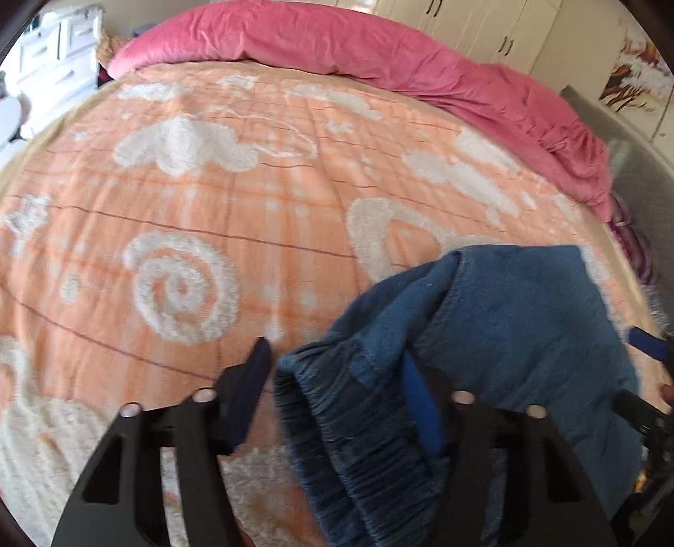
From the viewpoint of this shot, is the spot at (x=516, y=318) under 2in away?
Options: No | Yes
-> No
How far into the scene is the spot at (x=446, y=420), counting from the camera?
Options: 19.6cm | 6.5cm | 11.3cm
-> 6.5cm
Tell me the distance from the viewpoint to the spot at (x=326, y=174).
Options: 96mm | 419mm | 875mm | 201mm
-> 201mm
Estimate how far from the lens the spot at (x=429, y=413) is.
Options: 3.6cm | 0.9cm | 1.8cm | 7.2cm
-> 7.2cm
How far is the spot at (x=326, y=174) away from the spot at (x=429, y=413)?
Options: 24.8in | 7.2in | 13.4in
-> 7.2in
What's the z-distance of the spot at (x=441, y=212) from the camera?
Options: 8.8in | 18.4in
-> 8.8in
